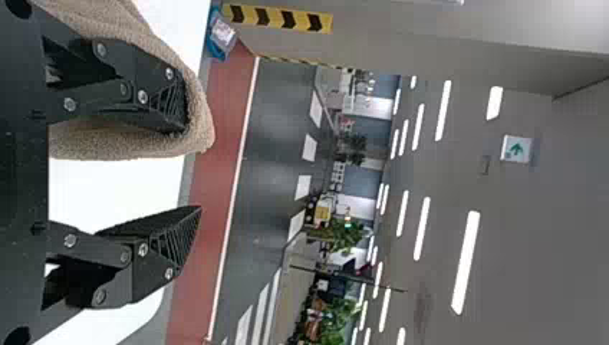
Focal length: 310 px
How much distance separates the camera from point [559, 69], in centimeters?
Looks like 213.4 centimeters.

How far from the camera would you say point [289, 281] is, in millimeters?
Roughly 7520 millimeters from the viewpoint.

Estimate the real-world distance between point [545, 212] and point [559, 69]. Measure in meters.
About 1.120 meters apart.

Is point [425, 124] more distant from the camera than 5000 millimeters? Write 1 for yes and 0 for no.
1

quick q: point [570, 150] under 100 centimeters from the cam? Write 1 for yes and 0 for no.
0

